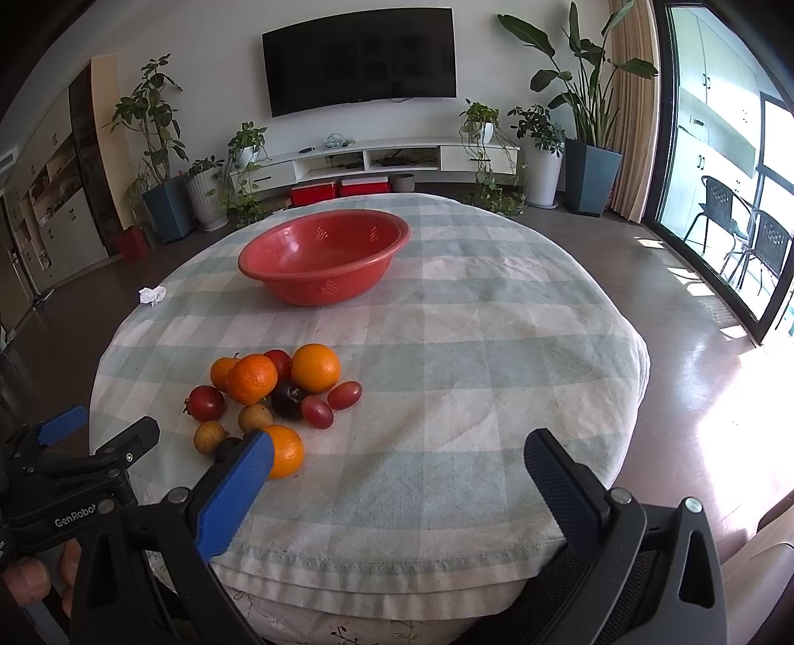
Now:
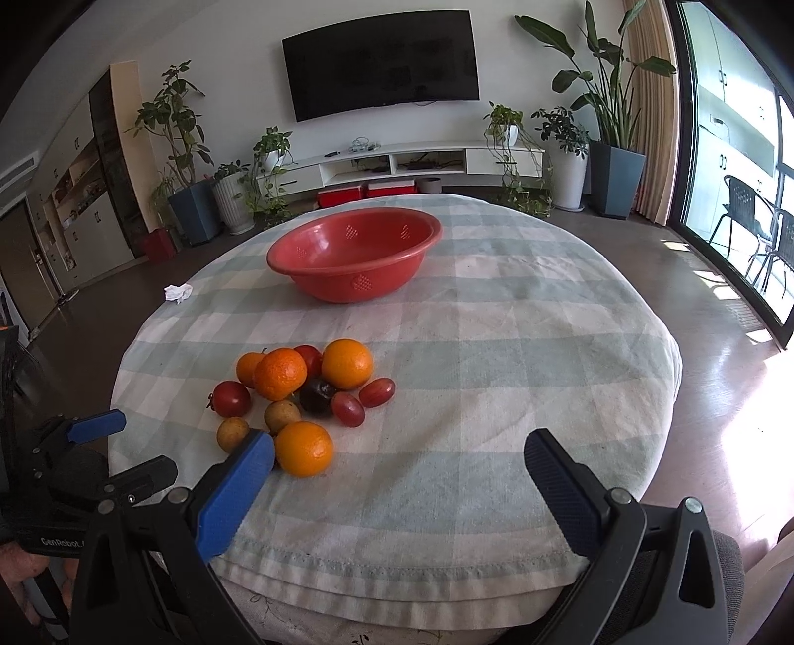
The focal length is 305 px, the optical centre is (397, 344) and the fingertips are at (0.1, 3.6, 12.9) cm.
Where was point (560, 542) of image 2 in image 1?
[522, 537]
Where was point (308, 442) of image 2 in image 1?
[279, 445]
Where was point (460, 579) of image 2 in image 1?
[427, 572]
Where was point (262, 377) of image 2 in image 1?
[235, 383]
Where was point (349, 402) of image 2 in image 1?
[318, 405]
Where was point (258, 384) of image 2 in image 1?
[231, 389]
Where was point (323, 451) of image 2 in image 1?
[294, 453]
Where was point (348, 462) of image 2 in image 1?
[317, 462]
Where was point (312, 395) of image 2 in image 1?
[283, 399]
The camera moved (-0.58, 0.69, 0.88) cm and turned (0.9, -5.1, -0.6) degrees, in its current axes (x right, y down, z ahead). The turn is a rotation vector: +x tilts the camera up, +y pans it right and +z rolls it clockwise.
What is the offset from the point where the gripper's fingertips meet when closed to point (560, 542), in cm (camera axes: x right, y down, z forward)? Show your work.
In image 1: (522, 537)
Lens distortion: too large to triangulate
Depth by eye ≈ 12.1 cm
Right of the camera ≈ 8.8 cm
Down from the camera ≈ 10.7 cm
From the fingertips = (right, down, depth) - fingertips = (8.8, 10.7, 12.1) - (0.1, 3.6, 12.9) = (8.7, 7.1, -0.8) cm
Is that point where the fingertips would close? no
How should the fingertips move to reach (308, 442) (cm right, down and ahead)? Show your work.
In image 1: (279, 445)
Lens distortion: small
Without the rotation = (279, 445) rotated by (-0.9, 5.1, 0.6) degrees = (308, 446)
Disparity in y = 446 - 442 = 4 px, too small to triangulate
Depth by eye ≈ 16.9 cm
Right of the camera ≈ -5.3 cm
Down from the camera ≈ 5.8 cm
From the fingertips = (right, down, depth) - fingertips = (-5.3, 5.8, 16.9) - (0.1, 3.6, 12.9) = (-5.4, 2.2, 4.0) cm
Is that point where the fingertips would close? no
